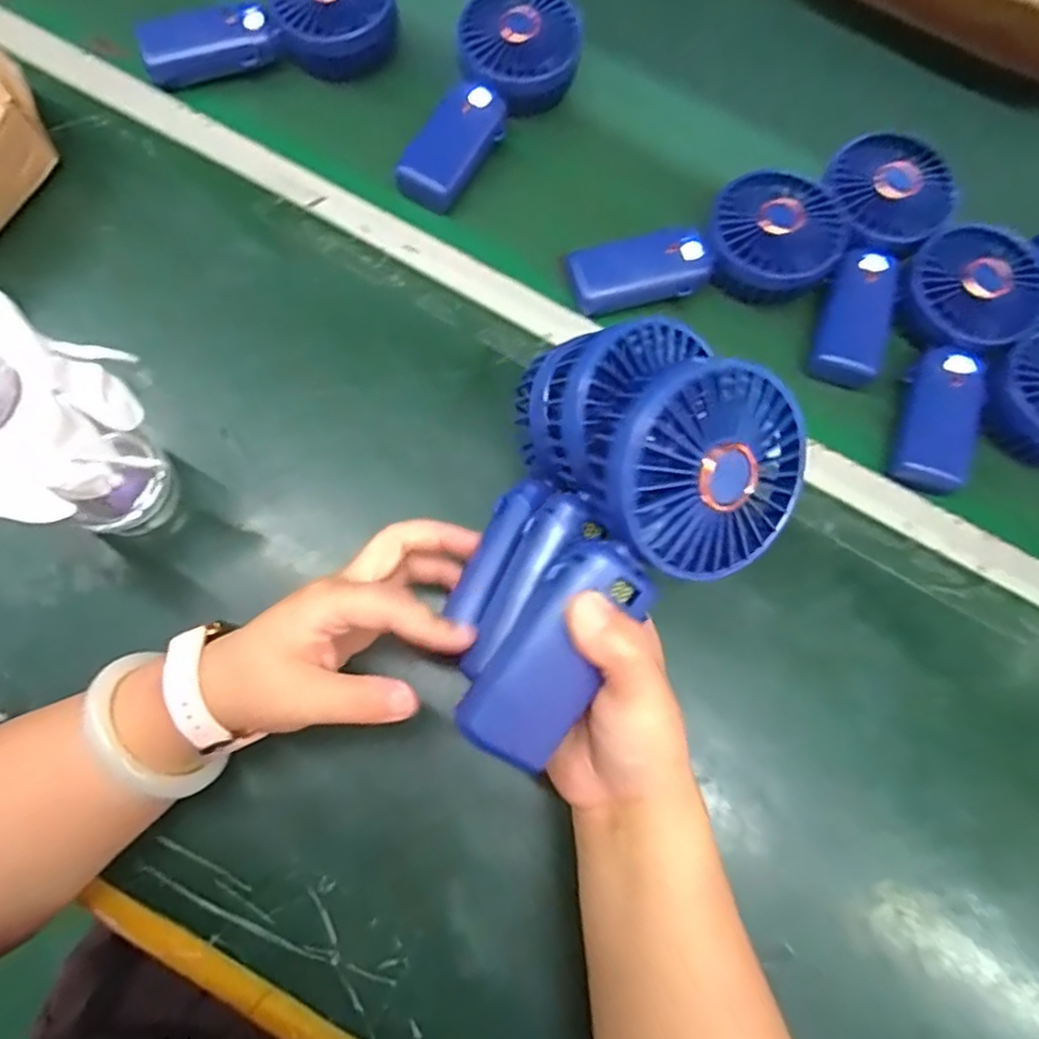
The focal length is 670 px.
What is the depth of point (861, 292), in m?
0.44
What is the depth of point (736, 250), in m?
0.42
